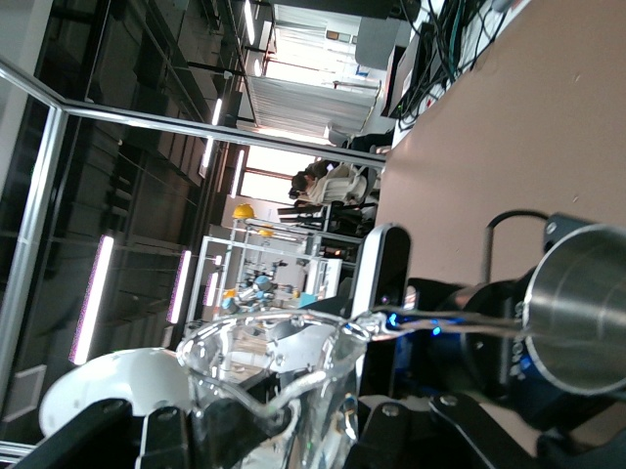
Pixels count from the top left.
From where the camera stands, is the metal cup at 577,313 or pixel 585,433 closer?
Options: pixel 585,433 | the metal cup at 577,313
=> the metal cup at 577,313
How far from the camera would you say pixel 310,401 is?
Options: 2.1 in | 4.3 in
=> 4.3 in
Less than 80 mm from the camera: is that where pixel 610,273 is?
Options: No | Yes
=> No
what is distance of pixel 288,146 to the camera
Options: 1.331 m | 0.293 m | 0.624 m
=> 1.331 m
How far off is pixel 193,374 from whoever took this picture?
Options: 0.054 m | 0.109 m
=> 0.109 m
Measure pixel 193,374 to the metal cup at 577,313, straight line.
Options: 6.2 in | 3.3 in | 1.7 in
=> 6.2 in
